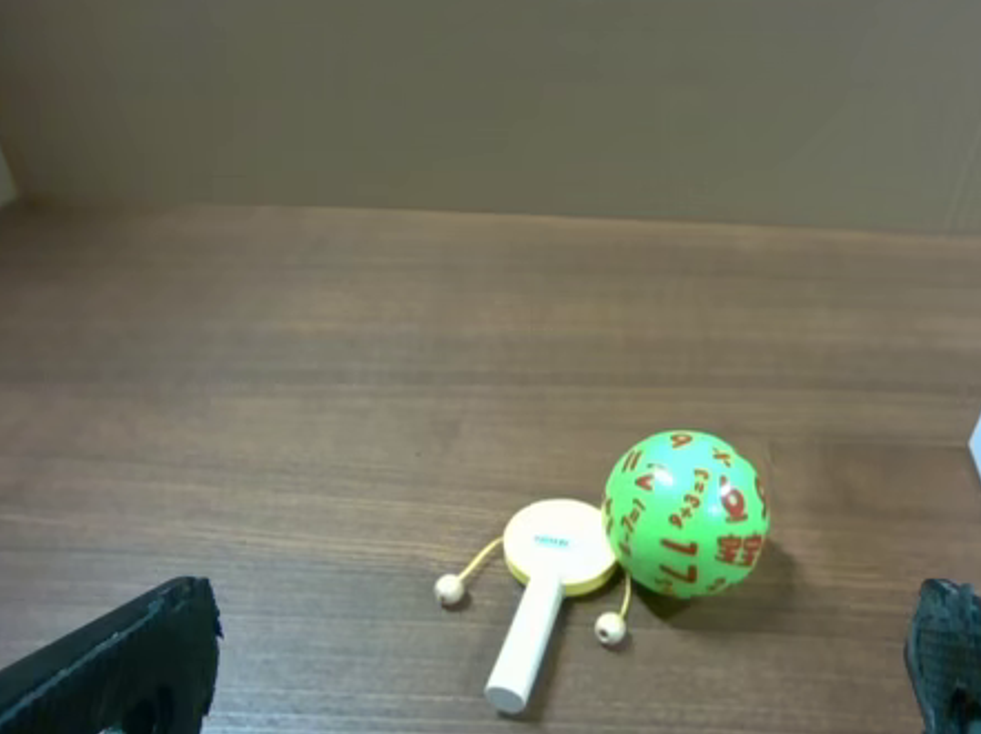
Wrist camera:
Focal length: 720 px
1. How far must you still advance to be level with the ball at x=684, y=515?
roughly 13.9 centimeters
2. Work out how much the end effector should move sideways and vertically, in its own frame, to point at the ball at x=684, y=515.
4.3 centimeters right, 9.4 centimeters down
